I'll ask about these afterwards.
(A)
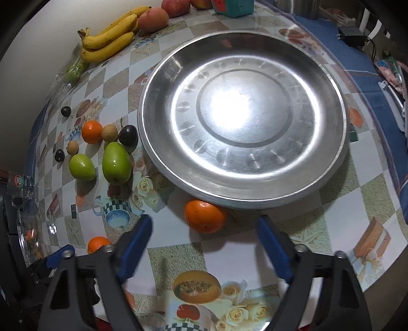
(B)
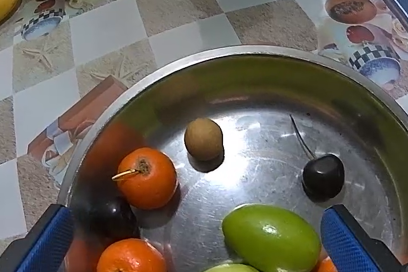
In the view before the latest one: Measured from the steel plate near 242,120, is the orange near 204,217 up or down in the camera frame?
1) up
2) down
2)

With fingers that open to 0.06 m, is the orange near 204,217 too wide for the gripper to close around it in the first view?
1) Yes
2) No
2)

